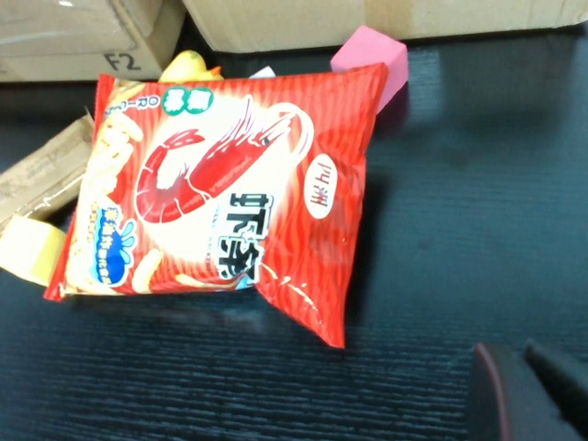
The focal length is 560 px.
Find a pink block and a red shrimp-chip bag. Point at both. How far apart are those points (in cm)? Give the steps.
Pink block: pixel (368, 46), depth ≈ 37.4 cm
Red shrimp-chip bag: pixel (223, 186), depth ≈ 30.9 cm
Difference across the image ≈ 13.3 cm
Depth difference = 37.4 - 30.9 = 6.5 cm
Total distance = sqrt(difference across the image^2 + depth difference^2) = sqrt(13.3^2 + 6.5^2) = 14.8 cm
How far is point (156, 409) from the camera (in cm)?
33.9
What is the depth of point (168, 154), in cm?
32.7
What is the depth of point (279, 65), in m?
0.432
